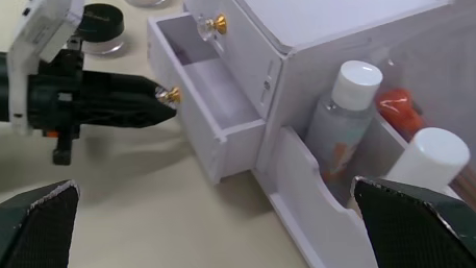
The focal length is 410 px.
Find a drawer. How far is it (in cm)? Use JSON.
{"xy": [208, 88], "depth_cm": 34.4}
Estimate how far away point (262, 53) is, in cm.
24.6
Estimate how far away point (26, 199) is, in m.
0.08
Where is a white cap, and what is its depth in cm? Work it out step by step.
Position in the image: (359, 79)
Edge pixels: (347, 108), (365, 63)
Apparent size = sqrt((365 - 347)^2 + (108 - 63)^2) = 48 px
Real size: about 2.7 cm
Distance from the camera = focal length * real size / apparent size = 410 * 2.7 / 48 = 23.1 cm
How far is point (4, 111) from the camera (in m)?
0.28
